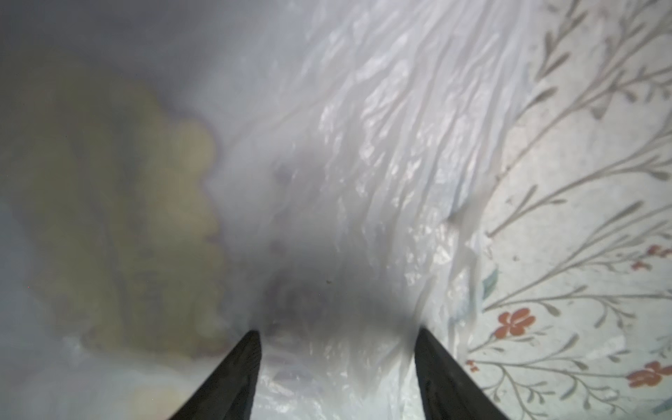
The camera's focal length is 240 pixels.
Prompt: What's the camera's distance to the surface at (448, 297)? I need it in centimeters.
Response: Its depth is about 8.3 cm.

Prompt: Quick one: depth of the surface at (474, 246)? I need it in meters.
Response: Roughly 0.077 m from the viewpoint.

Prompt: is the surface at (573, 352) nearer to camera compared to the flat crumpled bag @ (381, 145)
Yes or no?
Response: No.

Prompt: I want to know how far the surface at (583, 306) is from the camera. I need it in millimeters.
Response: It's 87 mm away.

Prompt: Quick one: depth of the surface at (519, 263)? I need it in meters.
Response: About 0.080 m from the camera.

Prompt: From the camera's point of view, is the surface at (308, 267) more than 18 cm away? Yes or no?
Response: No.

